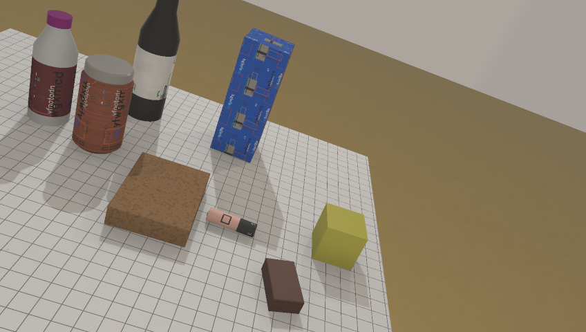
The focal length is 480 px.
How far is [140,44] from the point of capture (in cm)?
72.5

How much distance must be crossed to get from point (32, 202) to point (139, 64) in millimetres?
278

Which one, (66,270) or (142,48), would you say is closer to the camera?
(66,270)

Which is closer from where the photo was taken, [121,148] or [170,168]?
[170,168]

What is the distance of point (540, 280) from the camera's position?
92.77 inches

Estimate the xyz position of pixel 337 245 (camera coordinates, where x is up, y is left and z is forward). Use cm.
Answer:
(-10.3, -5.8, 62.5)

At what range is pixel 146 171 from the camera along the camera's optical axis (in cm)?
62.5

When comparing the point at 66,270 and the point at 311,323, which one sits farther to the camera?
the point at 311,323

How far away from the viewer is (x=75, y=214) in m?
0.555

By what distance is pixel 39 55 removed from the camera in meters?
0.628

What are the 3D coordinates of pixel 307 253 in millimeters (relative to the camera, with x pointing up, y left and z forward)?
(-116, -19, 643)

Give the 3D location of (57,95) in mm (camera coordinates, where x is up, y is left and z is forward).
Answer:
(96, 322, 659)

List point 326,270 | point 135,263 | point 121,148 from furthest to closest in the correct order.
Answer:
point 121,148 > point 326,270 > point 135,263

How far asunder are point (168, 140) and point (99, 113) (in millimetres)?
144

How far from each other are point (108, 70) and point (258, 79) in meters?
0.211

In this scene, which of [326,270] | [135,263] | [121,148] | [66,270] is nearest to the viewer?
[66,270]

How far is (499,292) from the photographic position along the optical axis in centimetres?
214.2

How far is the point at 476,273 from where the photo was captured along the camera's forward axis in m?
2.207

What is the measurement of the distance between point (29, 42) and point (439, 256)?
6.186 ft

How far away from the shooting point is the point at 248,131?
760mm

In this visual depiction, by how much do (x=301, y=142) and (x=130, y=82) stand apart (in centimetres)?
36.8

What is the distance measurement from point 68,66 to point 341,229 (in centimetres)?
42.2

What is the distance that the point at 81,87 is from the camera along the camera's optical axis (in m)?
0.619
